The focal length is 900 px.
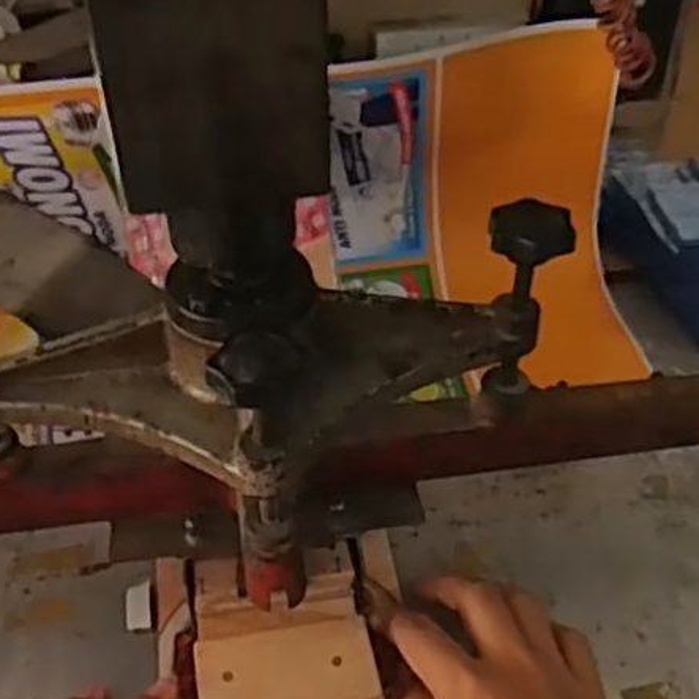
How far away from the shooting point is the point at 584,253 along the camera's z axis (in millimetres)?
664

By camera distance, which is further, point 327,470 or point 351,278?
point 351,278

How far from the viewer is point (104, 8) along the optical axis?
268 mm

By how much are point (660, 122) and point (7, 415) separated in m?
0.598

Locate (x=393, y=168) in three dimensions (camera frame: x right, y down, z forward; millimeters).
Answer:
(30, -122, 634)

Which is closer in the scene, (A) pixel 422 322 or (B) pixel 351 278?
(A) pixel 422 322

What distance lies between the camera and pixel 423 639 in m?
0.388

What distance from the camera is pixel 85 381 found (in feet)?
1.237

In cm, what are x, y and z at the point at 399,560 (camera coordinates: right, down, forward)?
(2.7, 11.4, 47.4)

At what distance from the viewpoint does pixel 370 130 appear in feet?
1.991

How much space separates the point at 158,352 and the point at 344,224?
0.994ft

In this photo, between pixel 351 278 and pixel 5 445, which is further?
pixel 351 278

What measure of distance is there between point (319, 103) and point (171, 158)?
0.169 feet

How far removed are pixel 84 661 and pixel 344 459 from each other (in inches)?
6.41

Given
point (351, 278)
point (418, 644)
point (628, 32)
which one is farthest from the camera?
point (351, 278)

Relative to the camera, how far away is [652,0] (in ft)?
1.947

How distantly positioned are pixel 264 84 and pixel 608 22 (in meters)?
0.320

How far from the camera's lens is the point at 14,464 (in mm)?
402

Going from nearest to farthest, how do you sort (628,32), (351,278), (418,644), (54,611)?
(418,644), (54,611), (628,32), (351,278)

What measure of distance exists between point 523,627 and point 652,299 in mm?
334

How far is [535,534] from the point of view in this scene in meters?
0.489

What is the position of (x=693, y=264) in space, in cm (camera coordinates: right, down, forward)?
(22.8, -5.5, 61.3)

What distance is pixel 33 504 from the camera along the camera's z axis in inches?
16.30
